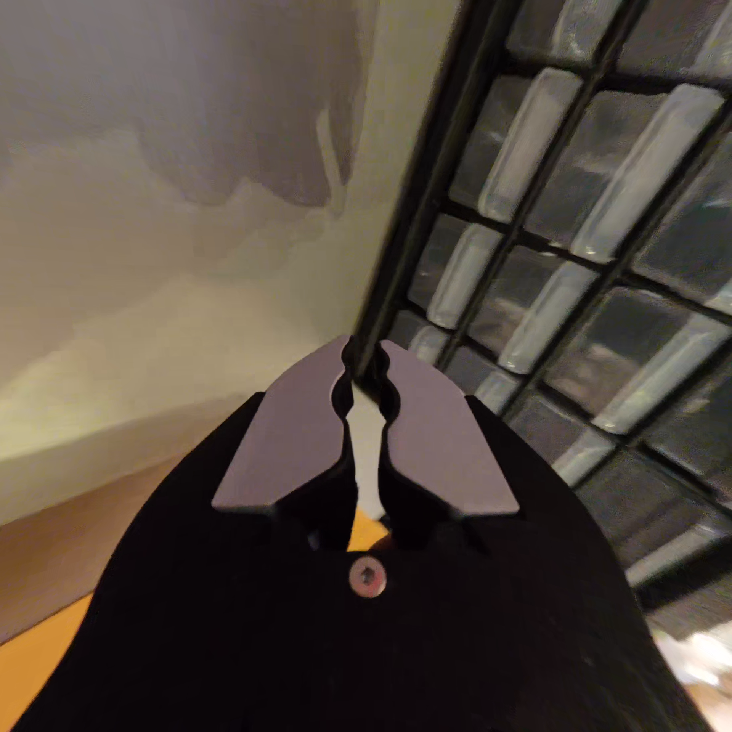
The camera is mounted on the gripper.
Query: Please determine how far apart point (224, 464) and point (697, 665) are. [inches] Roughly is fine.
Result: 174 in
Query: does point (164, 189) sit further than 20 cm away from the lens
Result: no
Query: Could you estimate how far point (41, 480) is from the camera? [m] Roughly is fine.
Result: 0.12 m
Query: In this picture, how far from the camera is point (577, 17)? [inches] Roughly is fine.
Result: 4 in
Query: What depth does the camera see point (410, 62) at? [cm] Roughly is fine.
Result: 13 cm
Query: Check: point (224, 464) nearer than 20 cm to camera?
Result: yes
